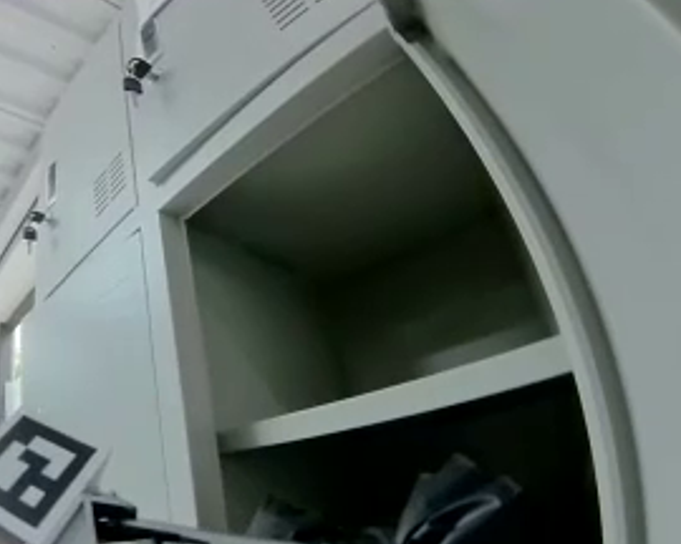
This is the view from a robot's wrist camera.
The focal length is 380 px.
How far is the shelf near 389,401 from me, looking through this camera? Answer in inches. 10.2
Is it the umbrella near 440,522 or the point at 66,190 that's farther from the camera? point at 66,190
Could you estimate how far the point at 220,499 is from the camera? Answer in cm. 25.1
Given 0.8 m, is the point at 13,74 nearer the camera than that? No.
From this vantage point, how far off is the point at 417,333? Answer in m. 0.630
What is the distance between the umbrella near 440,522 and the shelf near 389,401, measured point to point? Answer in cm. 8.7
